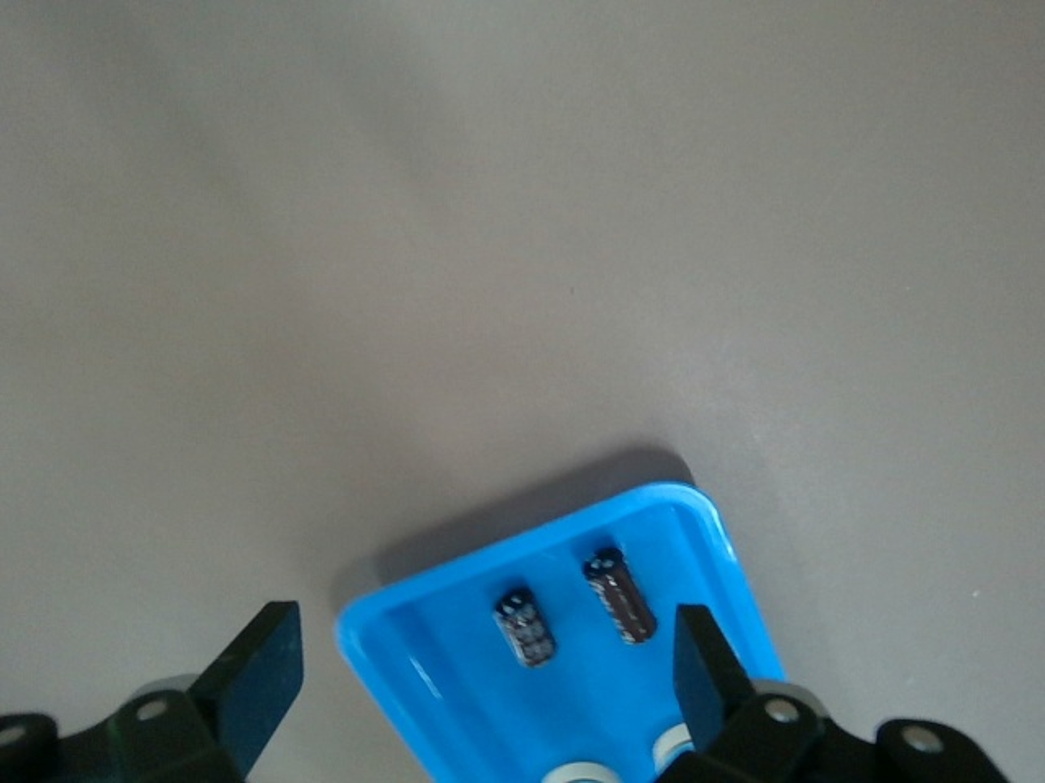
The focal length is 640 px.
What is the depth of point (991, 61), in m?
0.327
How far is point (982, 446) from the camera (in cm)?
40.6
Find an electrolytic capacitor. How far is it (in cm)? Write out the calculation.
Position in the image: (608, 575)
Edges: (596, 551), (642, 641)
Size in pixels = sqrt((642 - 596)^2 + (641 - 551)^2) = 101 px
True size: about 6.6 cm
Distance = focal length * true size / size in pixels = 640 * 6.6 / 101 = 41.8 cm
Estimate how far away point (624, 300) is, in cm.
37.0
